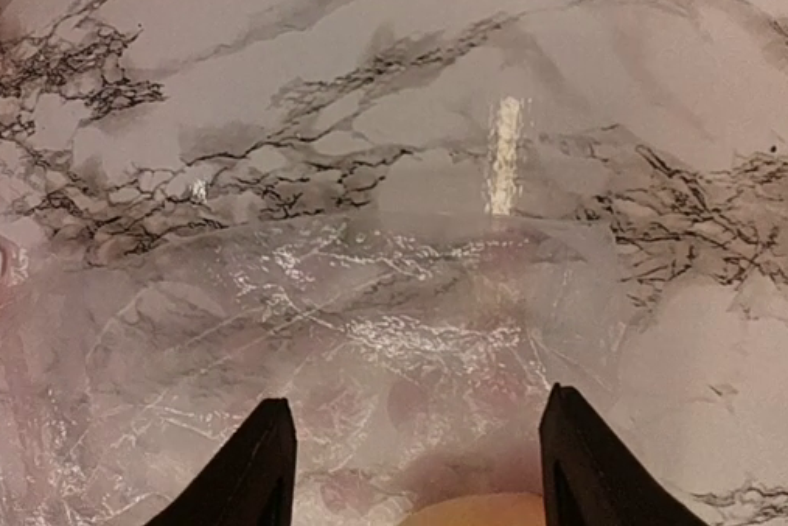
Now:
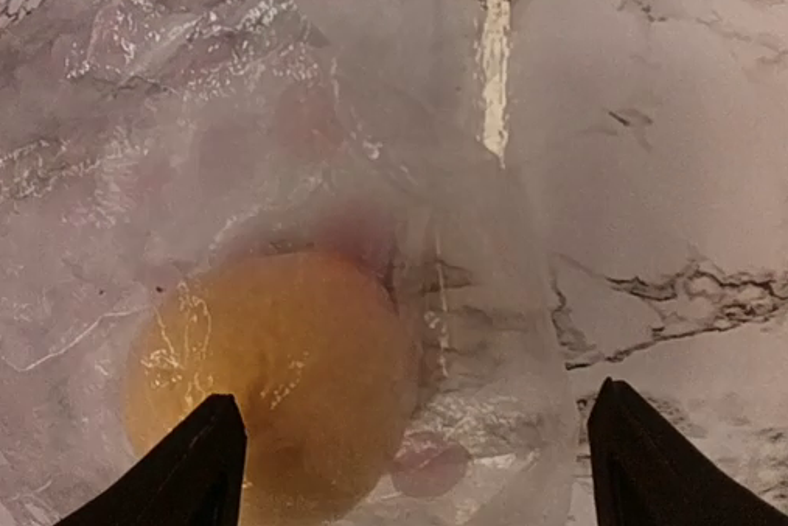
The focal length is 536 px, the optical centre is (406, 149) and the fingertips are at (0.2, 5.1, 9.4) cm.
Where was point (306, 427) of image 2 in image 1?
out of view
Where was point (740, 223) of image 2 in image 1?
[782, 456]
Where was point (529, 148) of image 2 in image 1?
[654, 409]
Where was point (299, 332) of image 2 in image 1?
out of view
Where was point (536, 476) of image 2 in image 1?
out of view
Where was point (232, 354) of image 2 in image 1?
out of view
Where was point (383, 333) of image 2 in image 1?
out of view
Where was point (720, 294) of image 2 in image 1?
[761, 501]
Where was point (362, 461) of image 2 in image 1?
out of view
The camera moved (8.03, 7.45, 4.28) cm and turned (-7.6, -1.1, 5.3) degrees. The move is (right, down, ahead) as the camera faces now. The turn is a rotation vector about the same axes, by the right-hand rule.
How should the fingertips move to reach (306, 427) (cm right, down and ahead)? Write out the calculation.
In image 1: out of view, so can't triangulate
Depth ≈ 10.5 cm
Right of the camera ≈ -2.2 cm
Down from the camera ≈ 6.0 cm
From the fingertips = (right, down, depth) - fingertips = (-2.2, 6.0, 10.5) - (0.2, 5.1, 9.4) = (-2.4, 0.9, 1.1) cm
Is that point where the fingertips would close? maybe
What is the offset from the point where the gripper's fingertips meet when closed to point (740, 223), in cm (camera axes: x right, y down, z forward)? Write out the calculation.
In image 1: (782, 456)
Lens distortion: too large to triangulate
Depth ≈ 14.1 cm
Right of the camera ≈ 10.2 cm
Down from the camera ≈ 2.2 cm
From the fingertips = (right, down, depth) - fingertips = (10.2, 2.2, 14.1) - (0.2, 5.1, 9.4) = (10.0, -2.9, 4.7) cm
Is that point where the fingertips would close? no
